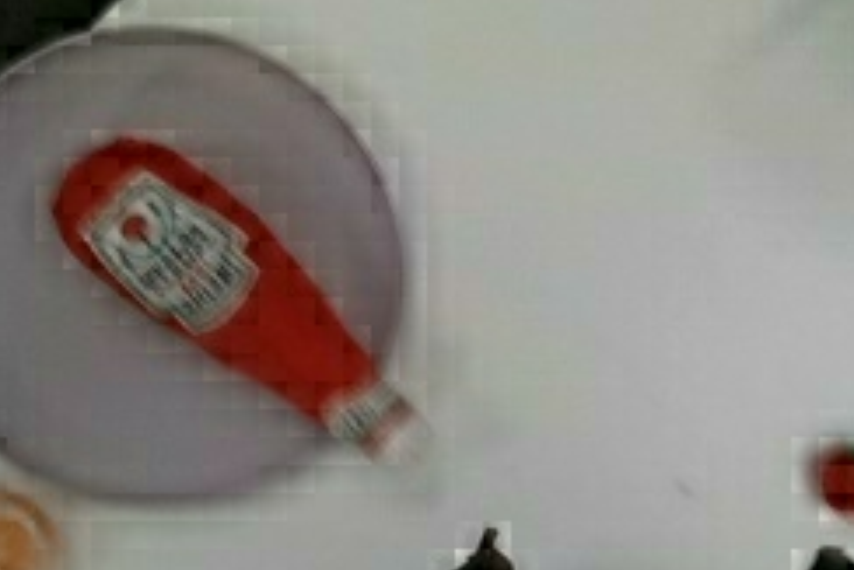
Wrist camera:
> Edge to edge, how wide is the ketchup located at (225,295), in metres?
0.064 m.
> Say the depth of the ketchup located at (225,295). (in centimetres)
54.2 cm.
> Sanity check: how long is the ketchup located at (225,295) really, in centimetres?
22.1 cm.
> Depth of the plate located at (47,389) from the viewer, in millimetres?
567 mm.
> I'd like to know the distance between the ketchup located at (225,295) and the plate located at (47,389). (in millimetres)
112 mm.
